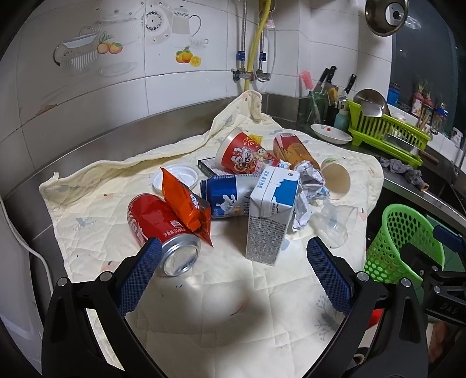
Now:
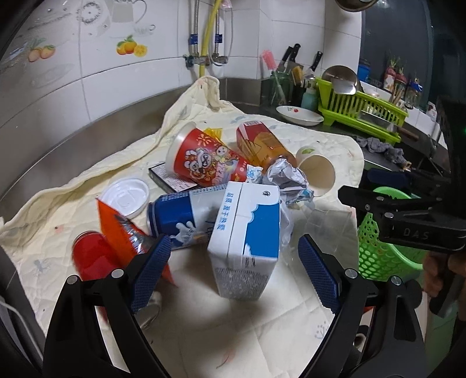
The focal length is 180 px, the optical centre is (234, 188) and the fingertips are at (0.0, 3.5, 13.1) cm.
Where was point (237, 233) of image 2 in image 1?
[269, 190]
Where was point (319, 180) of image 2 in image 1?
[337, 187]
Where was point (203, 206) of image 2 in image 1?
[244, 186]
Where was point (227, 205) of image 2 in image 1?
[264, 177]
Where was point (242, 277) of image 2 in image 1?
[267, 228]
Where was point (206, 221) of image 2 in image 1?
[245, 196]
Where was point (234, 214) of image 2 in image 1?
[268, 181]
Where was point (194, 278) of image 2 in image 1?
[227, 242]
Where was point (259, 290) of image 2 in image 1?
[277, 247]
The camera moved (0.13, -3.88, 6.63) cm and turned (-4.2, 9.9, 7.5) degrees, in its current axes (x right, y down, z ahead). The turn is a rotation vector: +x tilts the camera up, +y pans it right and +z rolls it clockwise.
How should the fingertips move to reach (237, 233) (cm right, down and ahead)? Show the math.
In image 1: (269, 190)
Lens distortion: small
Without the rotation = (269, 190) rotated by (4.2, -9.9, -7.5) degrees = (237, 174)
Parallax in y = 174 − 233 = -59 px
Pixels from centre = 174 − 188 = -14 px
Depth = (focal length × move down − pixels from centre × move ahead) ÷ parallax = (180 × (-3.88) − (-14) × 6.63) ÷ (-59) = (-698.4 − (-92.82)) ÷ (-59) = -605.58 ÷ (-59) = 10.3 cm
Right of the camera = (x − centre x) × depth ÷ focal length = (237 − 234) × 10.3 ÷ 180 = 0.2 cm
Down from the camera = (y − centre y) × depth ÷ focal length = (233 − 188) × 10.3 ÷ 180 = 2.6 cm
From the fingertips = (right, down, depth) − fingertips = (0.2, 2.6, 10.3) − (0.0, 3.5, 13.1) = (0.2, -0.9, -2.8) cm
Between the fingers? maybe
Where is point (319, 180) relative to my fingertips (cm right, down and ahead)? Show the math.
In image 1: (337, 187)
Lens distortion: too large to triangulate
Depth by eye ≈ 28.4 cm
Right of the camera ≈ 14.6 cm
Down from the camera ≈ -1.3 cm
From the fingertips = (right, down, depth) − fingertips = (14.6, -1.3, 28.4) − (0.0, 3.5, 13.1) = (14.6, -4.8, 15.3) cm
Between the fingers? no
